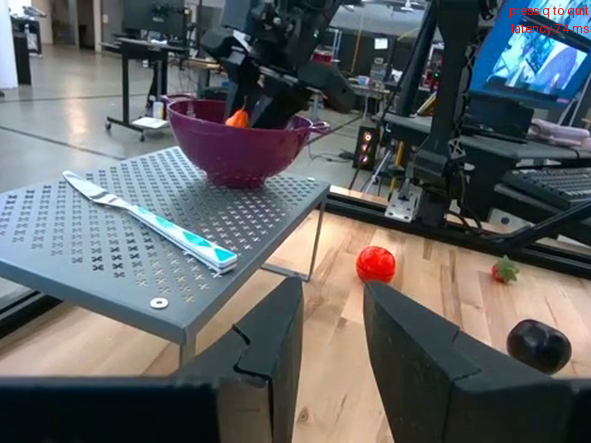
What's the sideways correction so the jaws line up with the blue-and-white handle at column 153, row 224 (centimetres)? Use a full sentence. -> I need to move sideways to line up with the blue-and-white handle at column 153, row 224, and the move is 12.3 centimeters to the left.
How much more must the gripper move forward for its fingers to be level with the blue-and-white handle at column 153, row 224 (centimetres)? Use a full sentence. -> Ignoring sideways offset, the blue-and-white handle at column 153, row 224 is ahead of the fingertips along the approach axis by 19.4 centimeters.
